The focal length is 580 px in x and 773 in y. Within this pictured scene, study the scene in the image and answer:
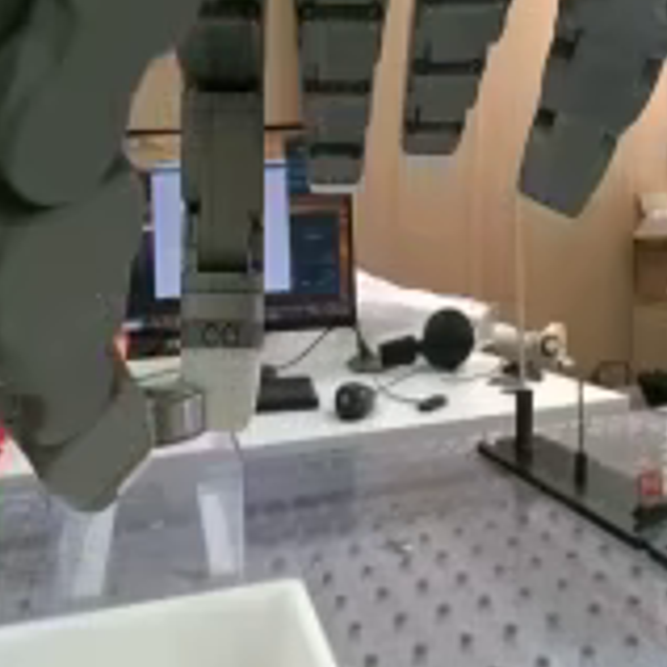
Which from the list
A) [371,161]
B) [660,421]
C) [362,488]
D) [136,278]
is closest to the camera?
[362,488]

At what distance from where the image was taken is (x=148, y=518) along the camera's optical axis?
0.344 meters

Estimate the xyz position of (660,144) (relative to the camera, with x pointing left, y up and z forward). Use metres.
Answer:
(-1.903, 0.827, 3.456)

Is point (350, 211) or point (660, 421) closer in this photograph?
point (660, 421)

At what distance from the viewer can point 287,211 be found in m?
1.187

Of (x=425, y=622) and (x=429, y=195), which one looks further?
(x=429, y=195)

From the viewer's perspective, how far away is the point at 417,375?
1196 millimetres

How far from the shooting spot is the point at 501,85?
3045 mm

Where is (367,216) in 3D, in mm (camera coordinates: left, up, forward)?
(-158, 424, 2797)

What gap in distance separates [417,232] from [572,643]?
2.681 m

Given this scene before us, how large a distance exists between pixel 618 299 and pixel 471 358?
2476 millimetres

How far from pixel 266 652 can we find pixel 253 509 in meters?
0.242

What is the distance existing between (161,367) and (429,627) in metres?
1.097

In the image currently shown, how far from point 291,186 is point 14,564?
90.5 cm

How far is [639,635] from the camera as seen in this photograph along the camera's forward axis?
0.282 m

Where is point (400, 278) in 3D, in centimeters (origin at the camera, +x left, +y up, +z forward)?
(-32.9, 20.1, 287.7)

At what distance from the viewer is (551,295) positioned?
325.2 cm

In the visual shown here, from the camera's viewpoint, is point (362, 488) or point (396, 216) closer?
point (362, 488)

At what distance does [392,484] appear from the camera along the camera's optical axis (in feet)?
1.552

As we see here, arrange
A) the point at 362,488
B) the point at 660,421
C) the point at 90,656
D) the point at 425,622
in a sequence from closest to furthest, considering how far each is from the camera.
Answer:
the point at 90,656
the point at 425,622
the point at 362,488
the point at 660,421

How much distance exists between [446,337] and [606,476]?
77.1 centimetres

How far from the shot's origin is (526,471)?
0.469 metres

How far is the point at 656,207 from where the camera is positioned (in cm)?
341.7
